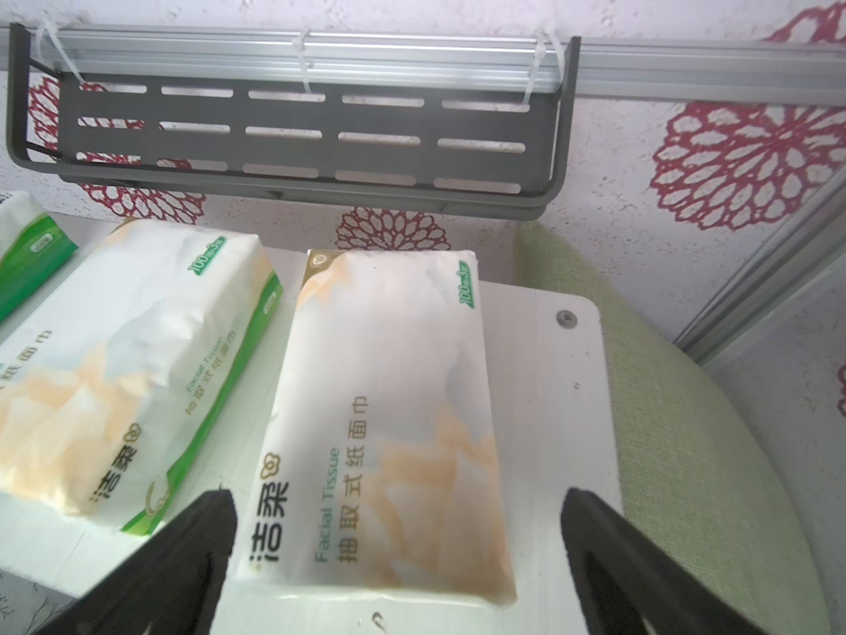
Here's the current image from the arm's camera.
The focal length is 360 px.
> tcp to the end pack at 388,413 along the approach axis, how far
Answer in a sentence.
Along the gripper's pointing direction, the end pack at 388,413 lies ahead of the fingertips by 36 millimetres.
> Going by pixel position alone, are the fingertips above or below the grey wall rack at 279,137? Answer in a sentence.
The fingertips appear below the grey wall rack at 279,137 in the 2D image.
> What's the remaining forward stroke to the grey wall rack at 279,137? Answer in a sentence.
The fingertips would draw even with the grey wall rack at 279,137 after a forward move of 299 millimetres.
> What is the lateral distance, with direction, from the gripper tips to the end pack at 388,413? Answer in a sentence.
The lateral move that lines the hand up with the end pack at 388,413 is 4 millimetres to the left.
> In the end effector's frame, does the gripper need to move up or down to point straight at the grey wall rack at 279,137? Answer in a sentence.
In gripper coordinates, pointing straight at the grey wall rack at 279,137 requires the gripper to move up.
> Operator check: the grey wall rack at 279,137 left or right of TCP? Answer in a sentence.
In this image, the grey wall rack at 279,137 sits on the gripper's left.
